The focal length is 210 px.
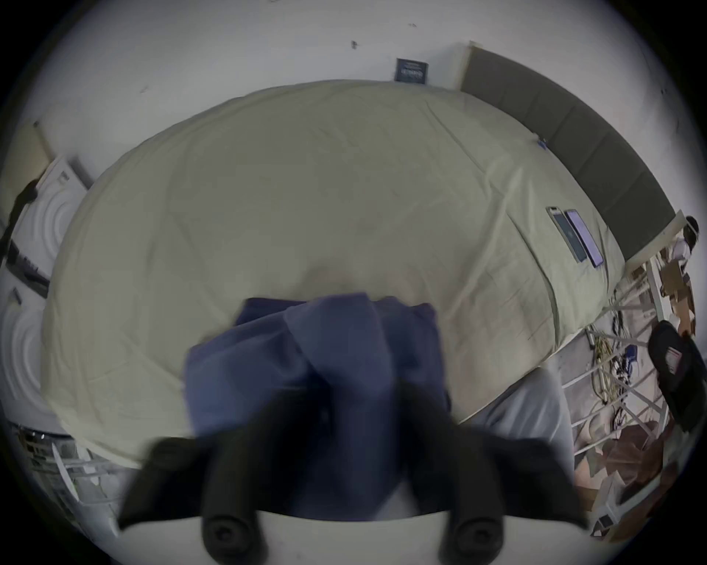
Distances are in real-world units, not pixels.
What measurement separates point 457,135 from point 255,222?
43.3 cm

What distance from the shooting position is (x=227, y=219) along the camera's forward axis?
23.7cm

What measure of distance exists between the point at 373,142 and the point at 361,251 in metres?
0.227

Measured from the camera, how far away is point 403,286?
20.6 cm

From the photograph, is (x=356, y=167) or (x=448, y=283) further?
(x=356, y=167)

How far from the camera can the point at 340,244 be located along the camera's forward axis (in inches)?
8.78

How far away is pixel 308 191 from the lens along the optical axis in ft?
0.836

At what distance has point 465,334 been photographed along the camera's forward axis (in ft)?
0.617

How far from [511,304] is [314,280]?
0.744 ft

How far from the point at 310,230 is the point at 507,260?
0.249 m

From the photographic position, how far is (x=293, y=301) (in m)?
0.193

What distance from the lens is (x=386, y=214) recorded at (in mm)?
241

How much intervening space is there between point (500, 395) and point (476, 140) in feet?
1.568

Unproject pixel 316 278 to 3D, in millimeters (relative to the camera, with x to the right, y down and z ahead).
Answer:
(-37, -5, 207)

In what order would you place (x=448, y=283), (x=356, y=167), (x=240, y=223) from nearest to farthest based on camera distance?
(x=448, y=283), (x=240, y=223), (x=356, y=167)

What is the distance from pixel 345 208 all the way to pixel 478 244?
0.564 feet

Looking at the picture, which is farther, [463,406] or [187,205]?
[187,205]

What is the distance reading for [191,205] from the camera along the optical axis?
9.90 inches

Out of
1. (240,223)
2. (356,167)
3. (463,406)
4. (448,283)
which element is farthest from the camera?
(356,167)

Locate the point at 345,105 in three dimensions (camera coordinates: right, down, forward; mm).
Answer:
(-20, -430, 386)

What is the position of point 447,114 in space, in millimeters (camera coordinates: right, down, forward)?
(236, -427, 382)

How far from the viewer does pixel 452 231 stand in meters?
0.235

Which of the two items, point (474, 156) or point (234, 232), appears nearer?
point (234, 232)
